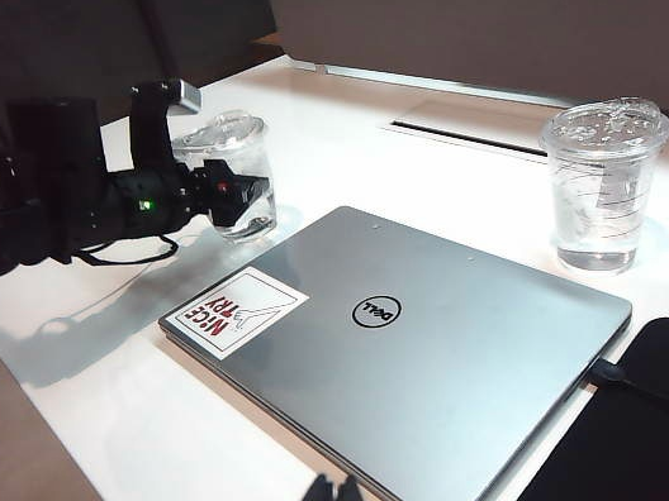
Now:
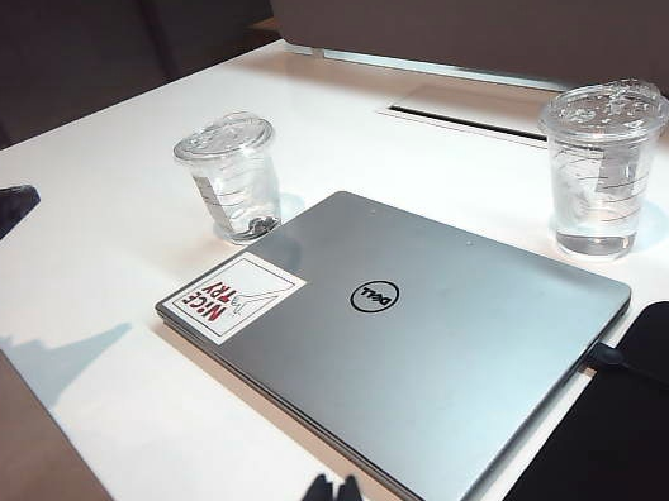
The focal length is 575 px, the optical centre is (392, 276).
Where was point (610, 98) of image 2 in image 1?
[610, 115]
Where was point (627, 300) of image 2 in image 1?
[628, 316]
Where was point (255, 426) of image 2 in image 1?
[256, 442]
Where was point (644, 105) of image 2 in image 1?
[644, 123]
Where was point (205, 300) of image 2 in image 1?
[208, 315]
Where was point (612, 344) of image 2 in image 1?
[613, 360]
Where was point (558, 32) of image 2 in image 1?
[558, 49]
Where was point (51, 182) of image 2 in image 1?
hidden
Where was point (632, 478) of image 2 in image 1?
[634, 496]
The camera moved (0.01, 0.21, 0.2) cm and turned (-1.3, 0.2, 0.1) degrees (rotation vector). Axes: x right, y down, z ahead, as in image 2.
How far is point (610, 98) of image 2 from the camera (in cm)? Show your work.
In image 1: (610, 115)
Lens distortion: small
With the camera's turn undone = (610, 115) rotated by (1.3, -0.2, -0.1) degrees = (609, 101)
Shift in y = 101 - 98 = 3 px, too small to triangulate
Depth by eye ≈ 45.1 cm
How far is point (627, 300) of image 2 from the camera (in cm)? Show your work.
In image 1: (628, 316)
Lens distortion: small
With the camera's turn undone = (628, 316) rotated by (1.3, -0.2, -0.1) degrees = (625, 302)
Shift in x = 625 - 627 = -2 px, too small to triangulate
Depth by eye ≈ 42.3 cm
